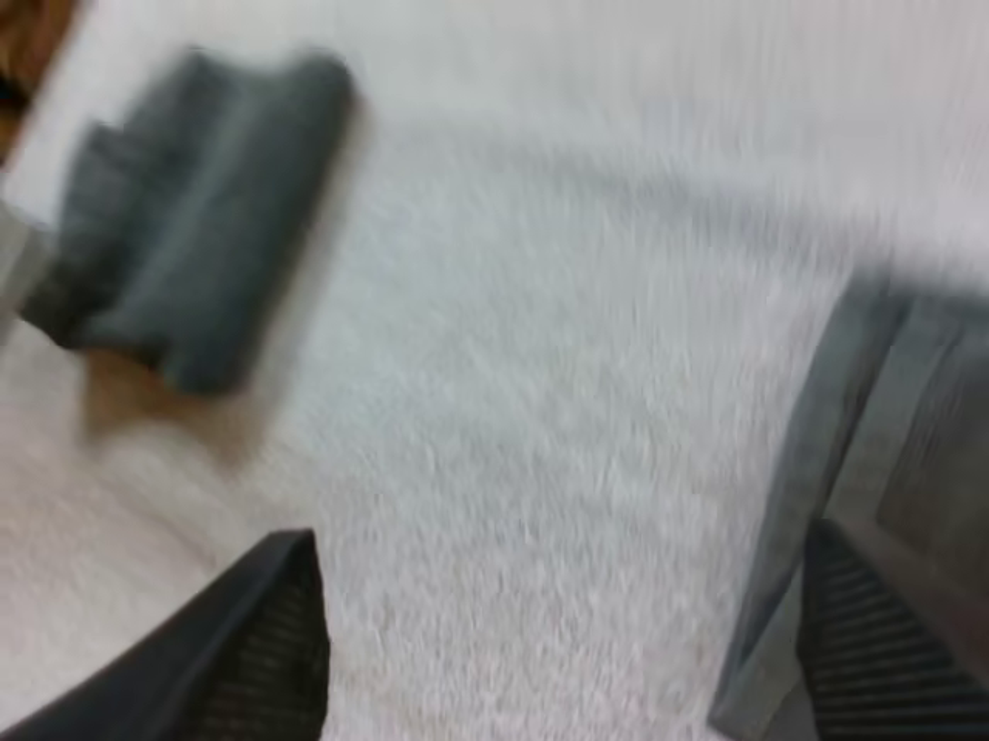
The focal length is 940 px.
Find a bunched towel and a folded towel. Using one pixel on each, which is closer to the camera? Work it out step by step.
Bunched towel: pixel (203, 215), depth ≈ 43.1 cm
Folded towel: pixel (898, 433), depth ≈ 29.9 cm
Depths: 29.9 < 43.1
Closer to the camera: folded towel
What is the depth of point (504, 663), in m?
0.346
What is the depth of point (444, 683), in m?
0.355
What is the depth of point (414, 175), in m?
0.421
